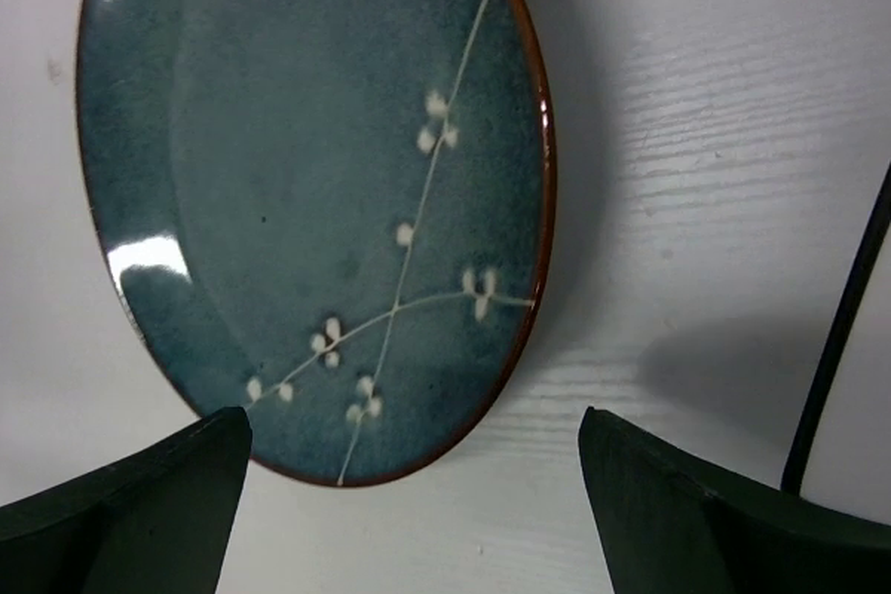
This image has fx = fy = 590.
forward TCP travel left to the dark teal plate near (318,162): 9.2 centimeters
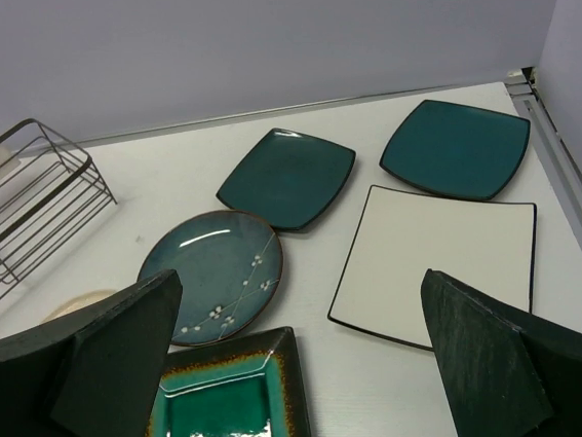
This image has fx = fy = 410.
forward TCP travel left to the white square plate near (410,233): 26.1 centimeters
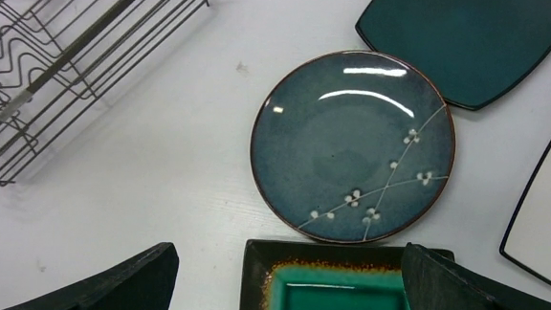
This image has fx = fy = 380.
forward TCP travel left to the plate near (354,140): 23.5 centimeters
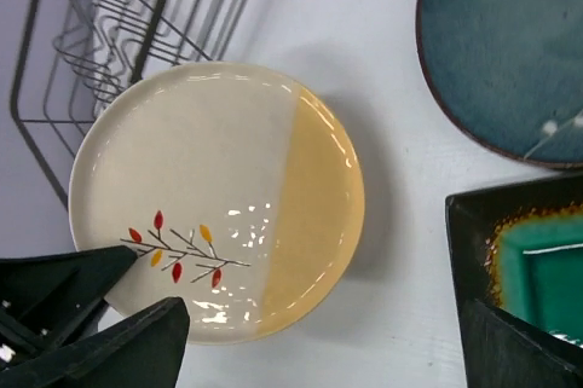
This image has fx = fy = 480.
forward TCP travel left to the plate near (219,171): 18.7 centimeters
